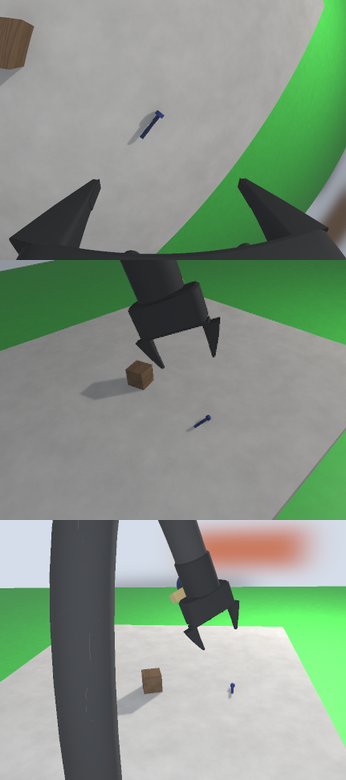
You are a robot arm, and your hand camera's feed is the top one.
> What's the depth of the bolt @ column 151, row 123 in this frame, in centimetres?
23.7 cm.
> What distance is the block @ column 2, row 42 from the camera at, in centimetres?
10.5 cm.
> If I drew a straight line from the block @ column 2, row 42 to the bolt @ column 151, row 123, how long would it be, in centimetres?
18.9 cm.
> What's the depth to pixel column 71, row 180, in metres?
0.224 m.
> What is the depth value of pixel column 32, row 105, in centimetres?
17.2 cm.
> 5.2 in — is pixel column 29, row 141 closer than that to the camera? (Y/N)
N.
